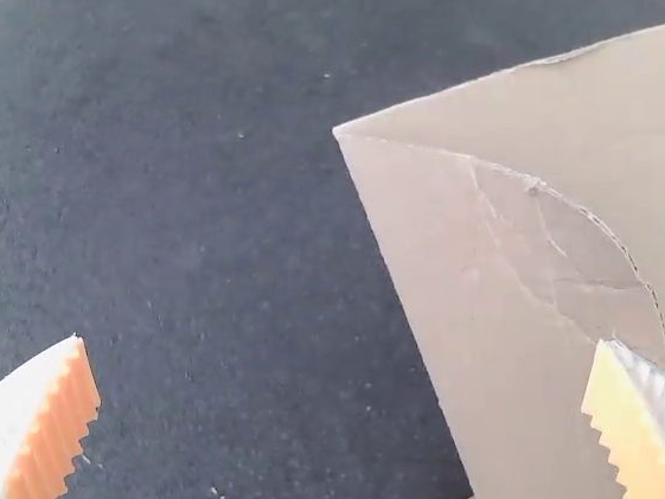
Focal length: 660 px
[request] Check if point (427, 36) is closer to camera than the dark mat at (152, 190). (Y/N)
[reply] N
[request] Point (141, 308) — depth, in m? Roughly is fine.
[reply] 0.29 m
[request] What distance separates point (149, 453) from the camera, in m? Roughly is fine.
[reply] 0.26 m
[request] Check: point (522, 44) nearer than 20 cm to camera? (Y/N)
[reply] N
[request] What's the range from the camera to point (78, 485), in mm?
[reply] 254 mm
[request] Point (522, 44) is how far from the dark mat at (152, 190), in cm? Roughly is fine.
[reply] 24 cm
